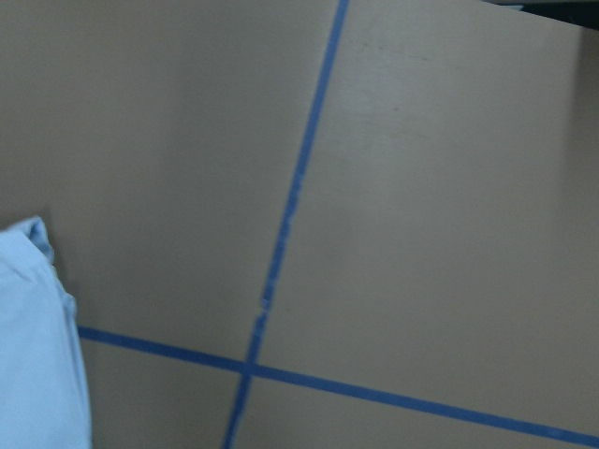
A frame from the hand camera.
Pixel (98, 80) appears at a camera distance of 41 cm.
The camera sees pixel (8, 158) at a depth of 39 cm.
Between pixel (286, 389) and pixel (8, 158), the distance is 33 cm.
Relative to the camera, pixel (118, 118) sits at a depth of 40 cm.
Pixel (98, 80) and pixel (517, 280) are 44 cm apart.
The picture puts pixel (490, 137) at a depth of 42 cm.
